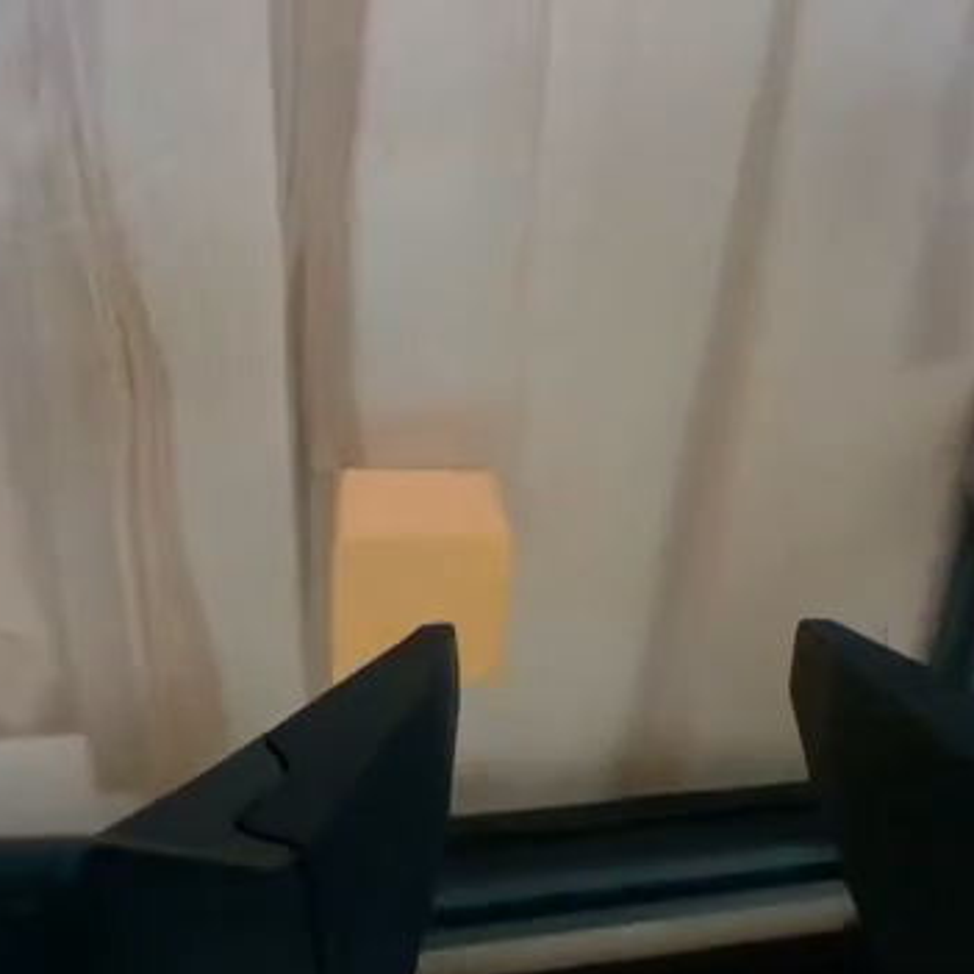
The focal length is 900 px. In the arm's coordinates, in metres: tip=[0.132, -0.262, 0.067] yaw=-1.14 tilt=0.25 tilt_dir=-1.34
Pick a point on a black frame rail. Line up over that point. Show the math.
Black frame rail: at (758, 831)
Where the gripper would land: (503, 464)
Error right in the picture ~ 0.059 m
Error up in the picture ~ -0.096 m
Picture right, in the arm's axes = (cos(yaw), sin(yaw)) = (cos(-1.14), sin(-1.14)) = (0.418, -0.909)
Picture up, in the arm's axes = (-sin(yaw), cos(yaw)) = (0.909, 0.418)
Move = error right * picture right + error up * picture up = 0.059 * (0.418, -0.909) + (-0.096) * (0.909, 0.418) = (-0.063, -0.094) m
Goal = tip + move = (0.132, -0.262) + (-0.063, -0.094) = (0.069, -0.356) m
Distance to move = sqrt((-0.063)**2 + (-0.094)**2) = 0.113 m
Lined up before moving (within 0.02 m)? 0.113 >= 0.02, so no
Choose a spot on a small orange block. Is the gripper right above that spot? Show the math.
Small orange block: at (417, 567)
Where the gripper would land: (503, 464)
Error right in the picture ~ -0.020 m
Error up in the picture ~ -0.008 m
Picture right, in the arm's axes = (cos(yaw), sin(yaw)) = (cos(-1.14), sin(-1.14)) = (0.418, -0.909)
Picture up, in the arm's axes = (-sin(yaw), cos(yaw)) = (0.909, 0.418)
Move = error right * picture right + error up * picture up = -0.020 * (0.418, -0.909) + (-0.008) * (0.909, 0.418) = (-0.016, 0.015) m
Goal = tip + move = (0.132, -0.262) + (-0.016, 0.015) = (0.116, -0.247) m
Distance to move = sqrt((-0.016)**2 + 0.015**2) = 0.022 m
Lined up (within 0.02 m)? 0.022 >= 0.02, so no
